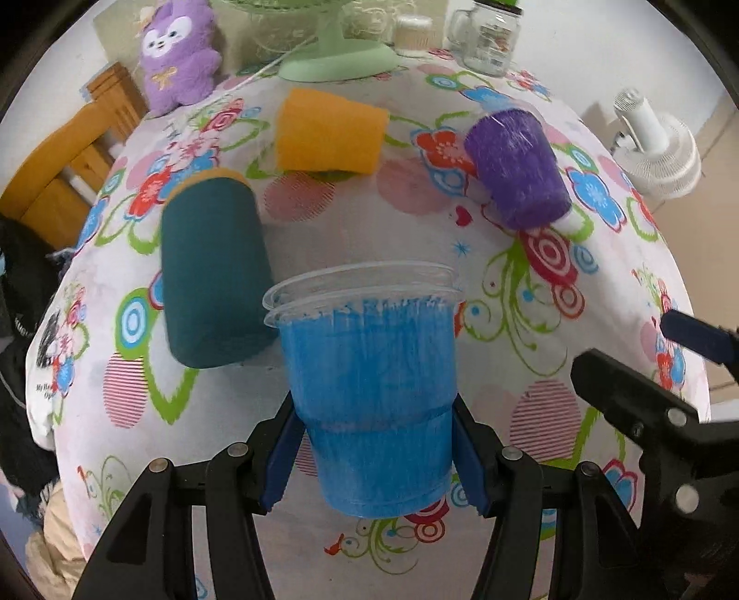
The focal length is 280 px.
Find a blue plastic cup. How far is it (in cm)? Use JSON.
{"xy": [368, 332], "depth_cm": 7.8}
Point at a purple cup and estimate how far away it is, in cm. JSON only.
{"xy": [506, 144], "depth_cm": 14.1}
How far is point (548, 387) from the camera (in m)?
0.148
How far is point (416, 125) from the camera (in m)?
0.222
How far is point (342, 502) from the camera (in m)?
0.083
